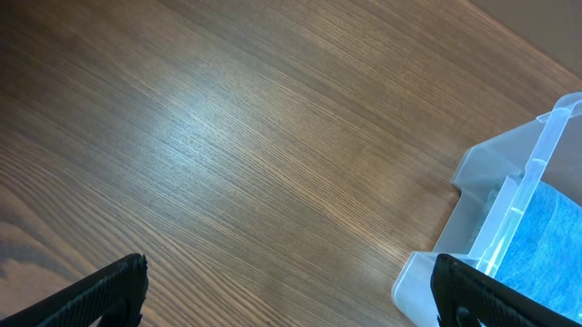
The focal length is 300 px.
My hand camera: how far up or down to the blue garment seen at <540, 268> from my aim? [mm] 163 millimetres down
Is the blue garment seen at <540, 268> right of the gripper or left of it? Right
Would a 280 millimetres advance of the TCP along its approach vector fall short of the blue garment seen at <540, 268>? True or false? False
